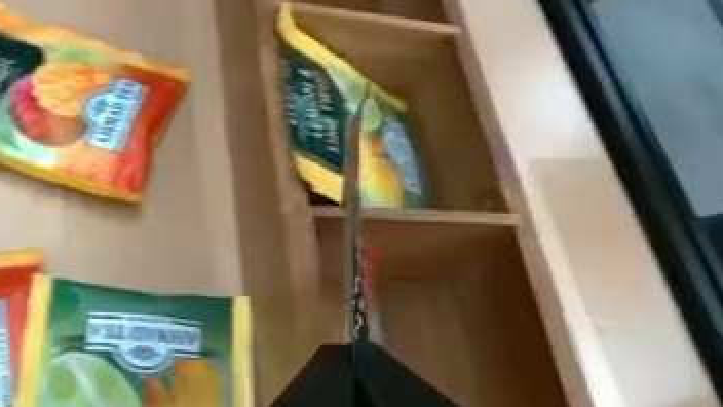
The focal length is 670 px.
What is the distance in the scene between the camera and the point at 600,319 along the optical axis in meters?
0.257

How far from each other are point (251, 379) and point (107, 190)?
0.249ft

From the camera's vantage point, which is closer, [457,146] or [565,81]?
[457,146]

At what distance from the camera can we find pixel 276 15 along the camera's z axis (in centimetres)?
21.3

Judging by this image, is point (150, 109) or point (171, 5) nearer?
point (150, 109)

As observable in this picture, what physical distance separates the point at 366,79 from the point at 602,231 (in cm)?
11.9

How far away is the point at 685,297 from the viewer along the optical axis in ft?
0.928

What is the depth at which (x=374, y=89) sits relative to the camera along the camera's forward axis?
243 millimetres

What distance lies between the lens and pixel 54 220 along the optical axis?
196 mm

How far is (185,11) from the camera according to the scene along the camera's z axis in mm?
265

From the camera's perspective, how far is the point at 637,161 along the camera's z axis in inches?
12.30

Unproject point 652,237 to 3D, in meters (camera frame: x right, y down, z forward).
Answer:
(0.121, 0.015, 0.297)

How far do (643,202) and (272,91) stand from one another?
184 millimetres

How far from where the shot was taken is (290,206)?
0.179 metres

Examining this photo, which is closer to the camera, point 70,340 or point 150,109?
point 70,340

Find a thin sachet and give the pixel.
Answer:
[354, 216]

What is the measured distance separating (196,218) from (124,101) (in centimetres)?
4.9

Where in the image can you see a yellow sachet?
[339, 122]

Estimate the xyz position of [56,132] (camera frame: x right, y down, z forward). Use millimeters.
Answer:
(-99, -23, 208)
